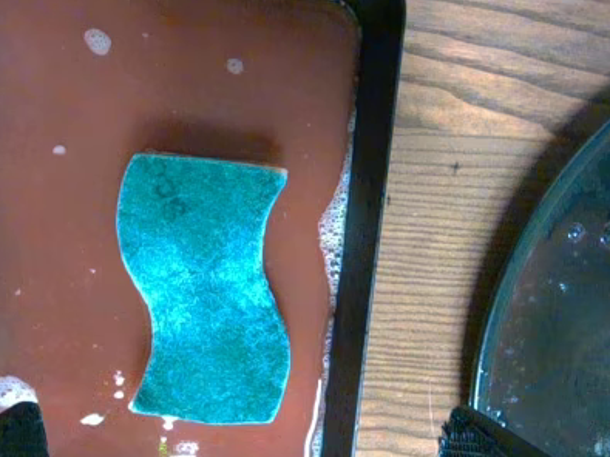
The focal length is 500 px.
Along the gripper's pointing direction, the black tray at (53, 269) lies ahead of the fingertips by 0.14 metres.
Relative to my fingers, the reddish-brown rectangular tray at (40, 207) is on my left.
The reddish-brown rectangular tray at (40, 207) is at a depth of 0.23 metres.
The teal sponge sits 0.21 metres from the camera.
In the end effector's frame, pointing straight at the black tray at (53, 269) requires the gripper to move down.
